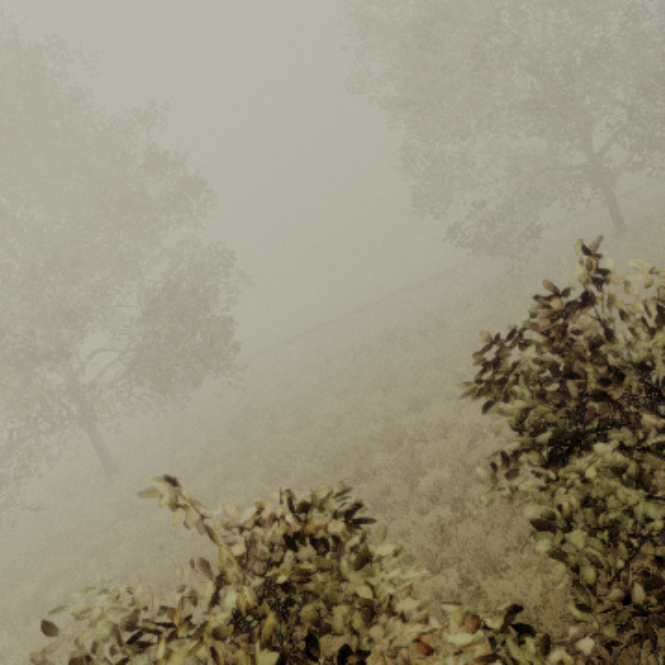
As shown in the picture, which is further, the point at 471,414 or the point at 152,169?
the point at 152,169

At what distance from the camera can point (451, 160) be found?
25.1m

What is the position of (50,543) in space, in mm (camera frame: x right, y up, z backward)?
(-7042, -5130, -15091)

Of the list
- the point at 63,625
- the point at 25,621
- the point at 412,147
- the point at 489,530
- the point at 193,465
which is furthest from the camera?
the point at 412,147

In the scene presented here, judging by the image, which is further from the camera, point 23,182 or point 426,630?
point 23,182

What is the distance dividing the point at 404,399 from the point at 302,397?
16.7 feet

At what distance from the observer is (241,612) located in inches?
122

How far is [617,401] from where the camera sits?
4.50 meters

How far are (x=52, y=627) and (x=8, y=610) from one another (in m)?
9.95

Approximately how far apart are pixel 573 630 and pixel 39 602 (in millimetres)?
10070

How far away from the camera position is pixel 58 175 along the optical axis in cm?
2032

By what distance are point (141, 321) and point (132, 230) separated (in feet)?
13.3

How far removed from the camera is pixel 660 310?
184 inches

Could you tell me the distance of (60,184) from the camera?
21287mm

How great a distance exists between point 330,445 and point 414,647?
35.1 feet

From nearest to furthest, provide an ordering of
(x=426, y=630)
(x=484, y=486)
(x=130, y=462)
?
(x=426, y=630) < (x=484, y=486) < (x=130, y=462)

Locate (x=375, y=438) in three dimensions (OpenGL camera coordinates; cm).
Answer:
(83, -211, -1311)

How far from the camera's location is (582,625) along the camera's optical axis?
567 cm

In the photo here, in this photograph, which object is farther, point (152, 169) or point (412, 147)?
point (412, 147)

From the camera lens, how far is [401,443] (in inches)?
474

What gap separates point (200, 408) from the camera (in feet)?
92.8

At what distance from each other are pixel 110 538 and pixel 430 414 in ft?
25.4
